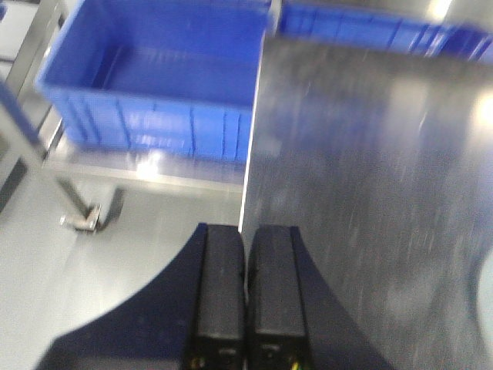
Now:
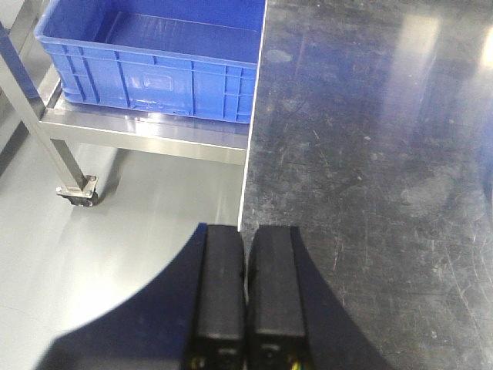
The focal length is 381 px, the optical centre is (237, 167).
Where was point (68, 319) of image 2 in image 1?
hidden
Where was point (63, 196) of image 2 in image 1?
[67, 224]
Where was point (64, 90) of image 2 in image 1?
[66, 131]
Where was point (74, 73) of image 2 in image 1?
[76, 117]
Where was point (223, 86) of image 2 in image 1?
[221, 126]
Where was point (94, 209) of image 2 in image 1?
[98, 236]
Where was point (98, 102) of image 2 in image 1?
[99, 142]
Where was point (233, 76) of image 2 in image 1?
[231, 118]
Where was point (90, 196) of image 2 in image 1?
[94, 224]
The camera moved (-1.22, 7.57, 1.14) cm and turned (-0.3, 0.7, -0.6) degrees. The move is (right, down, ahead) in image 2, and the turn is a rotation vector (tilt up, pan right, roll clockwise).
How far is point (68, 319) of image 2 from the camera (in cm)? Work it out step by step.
Same point in image 1: hidden, so can't triangulate
Estimated depth ~ 100.6 cm
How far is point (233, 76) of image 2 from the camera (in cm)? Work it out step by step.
Same point in image 1: (231, 118)
Lens distortion: small
With the camera's turn undone = (231, 118) rotated by (0.3, -0.7, 0.6) degrees = (227, 116)
Disparity in y = 116 - 76 = 40 px
Pixels from centre = 116 - 167 = -51 px
Depth = (focal length * move down - pixels from centre * move ahead) / disparity = (381 * 7.57 - (-51) * 1.14) / 40 = (2884.17 - (-58.14)) / 40 = 2942.31 / 40 = 73.6 cm
